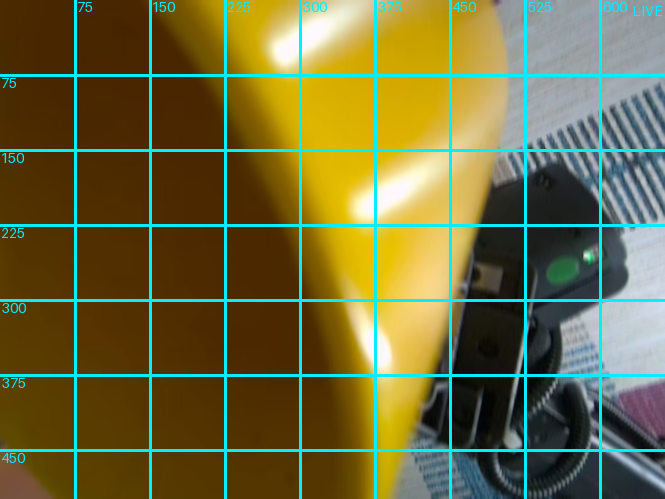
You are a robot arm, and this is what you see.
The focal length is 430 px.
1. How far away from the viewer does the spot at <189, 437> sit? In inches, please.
3.2
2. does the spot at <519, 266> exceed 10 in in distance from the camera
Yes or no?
no
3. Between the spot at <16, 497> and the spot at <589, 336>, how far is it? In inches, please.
29.8
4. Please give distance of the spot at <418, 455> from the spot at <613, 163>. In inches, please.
20.6
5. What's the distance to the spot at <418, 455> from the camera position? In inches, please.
32.1
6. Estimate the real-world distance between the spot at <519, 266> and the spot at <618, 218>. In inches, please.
25.0
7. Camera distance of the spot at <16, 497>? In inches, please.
11.6
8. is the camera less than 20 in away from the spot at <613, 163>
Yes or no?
no
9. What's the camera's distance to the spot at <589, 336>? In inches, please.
29.6
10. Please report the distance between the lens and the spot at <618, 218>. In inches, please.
28.4
